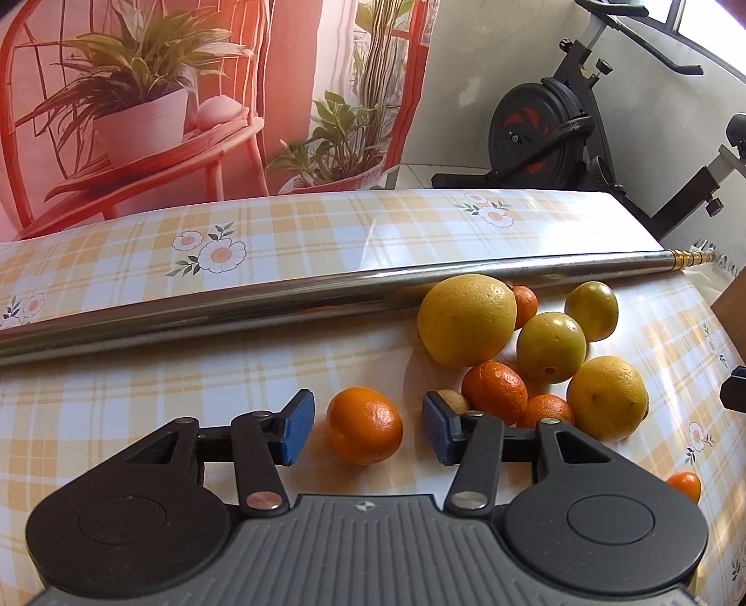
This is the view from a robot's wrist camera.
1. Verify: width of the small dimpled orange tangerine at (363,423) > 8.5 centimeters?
No
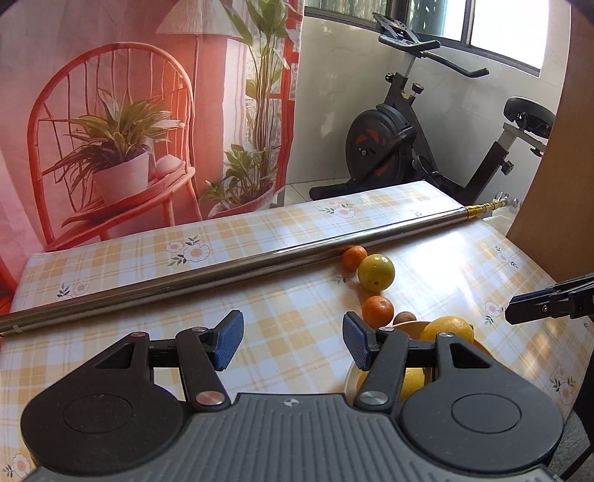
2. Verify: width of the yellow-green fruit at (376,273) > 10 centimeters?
No
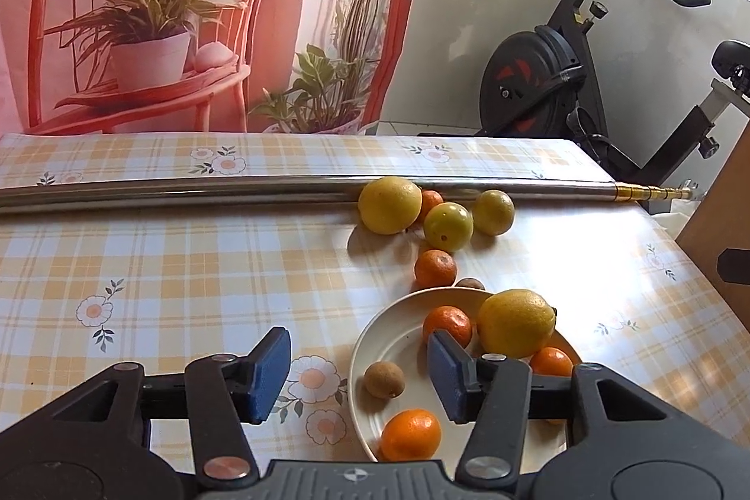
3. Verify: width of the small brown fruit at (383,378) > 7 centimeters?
No
